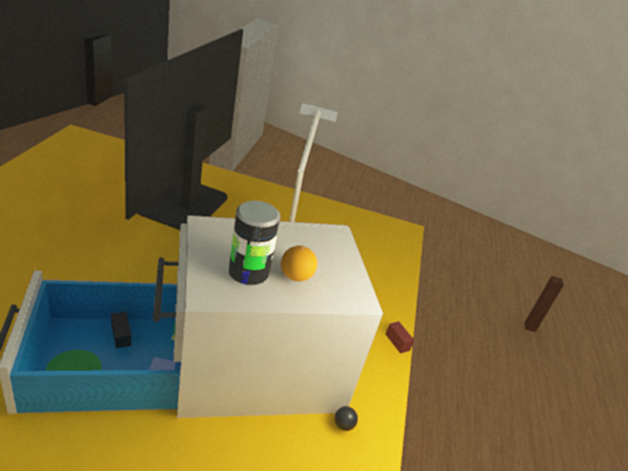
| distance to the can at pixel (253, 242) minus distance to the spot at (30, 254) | -0.38 metres |
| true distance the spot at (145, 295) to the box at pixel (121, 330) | 0.08 metres |
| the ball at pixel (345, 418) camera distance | 0.93 metres |
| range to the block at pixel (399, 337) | 1.13 metres |
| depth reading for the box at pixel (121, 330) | 0.99 metres |
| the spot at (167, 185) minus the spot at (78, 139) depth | -0.31 metres |
